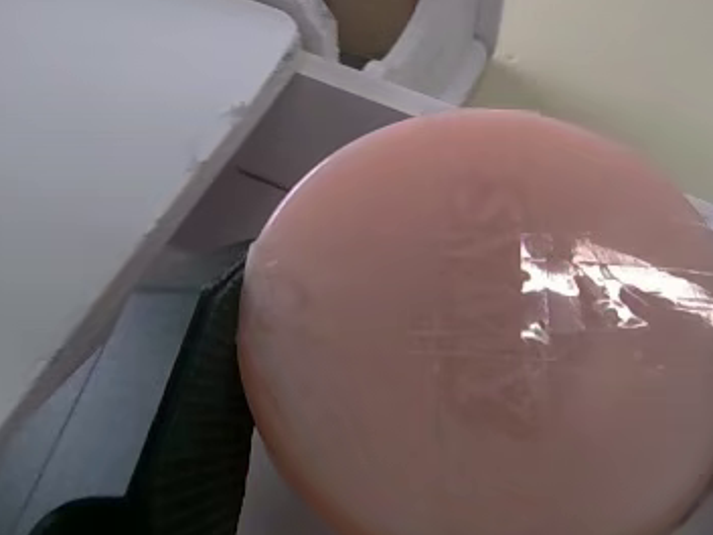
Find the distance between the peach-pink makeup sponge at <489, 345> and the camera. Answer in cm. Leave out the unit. 8.3
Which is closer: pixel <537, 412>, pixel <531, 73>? pixel <537, 412>
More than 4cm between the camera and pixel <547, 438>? Yes.
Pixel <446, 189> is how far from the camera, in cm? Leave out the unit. 9.1
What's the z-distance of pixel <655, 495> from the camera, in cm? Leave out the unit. 7.8
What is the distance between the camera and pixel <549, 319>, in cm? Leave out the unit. 8.4
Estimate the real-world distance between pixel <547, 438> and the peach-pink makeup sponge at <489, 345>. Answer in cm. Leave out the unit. 1.1
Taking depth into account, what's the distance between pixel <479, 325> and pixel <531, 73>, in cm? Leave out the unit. 20.6
